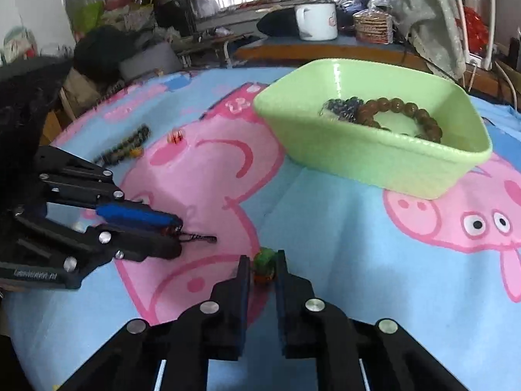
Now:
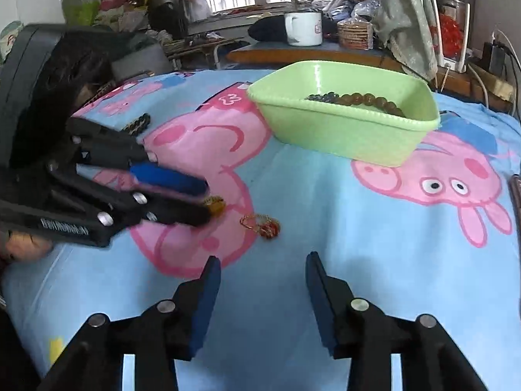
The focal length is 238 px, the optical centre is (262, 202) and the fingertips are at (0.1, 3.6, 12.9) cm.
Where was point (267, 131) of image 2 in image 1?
[280, 149]
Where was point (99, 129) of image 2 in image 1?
[68, 161]
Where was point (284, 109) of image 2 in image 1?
[299, 126]
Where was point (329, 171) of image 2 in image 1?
[357, 208]
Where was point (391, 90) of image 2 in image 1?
[421, 94]
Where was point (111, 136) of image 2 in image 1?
[80, 168]
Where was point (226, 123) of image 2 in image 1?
[233, 137]
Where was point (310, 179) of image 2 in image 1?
[333, 219]
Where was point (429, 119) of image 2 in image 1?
[480, 149]
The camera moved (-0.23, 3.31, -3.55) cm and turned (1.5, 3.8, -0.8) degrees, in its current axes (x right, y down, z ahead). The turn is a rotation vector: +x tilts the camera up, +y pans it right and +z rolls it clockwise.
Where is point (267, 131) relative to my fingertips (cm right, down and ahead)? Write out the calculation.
In image 1: (280, 149)
Lens distortion: small
Corrected for the turn = (280, 149) rotated by (-1.5, -3.8, 0.8) degrees = (265, 156)
Parallax in y = 156 - 131 = 25 px
Pixels from centre = 156 - 202 = -46 px
Depth = (focal length * move down - pixels from centre * move ahead) / parallax = (238 * 3.31 - (-46) * (-3.55)) / 25 = (787.78 - 163.3) / 25 = 624.48 / 25 = 25.0 cm
Right of the camera: about 0.6 cm
Down from the camera: about -7.8 cm
Offset = (right, down, depth) - fingertips = (0.6, -7.8, 25.0) - (0.1, 3.6, 12.9) = (0.5, -11.4, 12.1) cm
Between the fingers? no
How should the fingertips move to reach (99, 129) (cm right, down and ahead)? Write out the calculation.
In image 1: (68, 161)
Lens distortion: too large to triangulate
Depth: about 15.2 cm
Right of the camera: about -13.1 cm
Down from the camera: about -5.9 cm
Offset = (right, down, depth) - fingertips = (-13.1, -5.9, 15.2) - (0.1, 3.6, 12.9) = (-13.2, -9.5, 2.3) cm
Between the fingers? no
